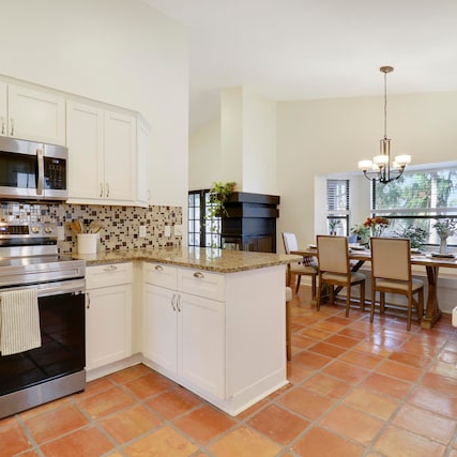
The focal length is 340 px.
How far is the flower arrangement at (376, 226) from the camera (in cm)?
487.1
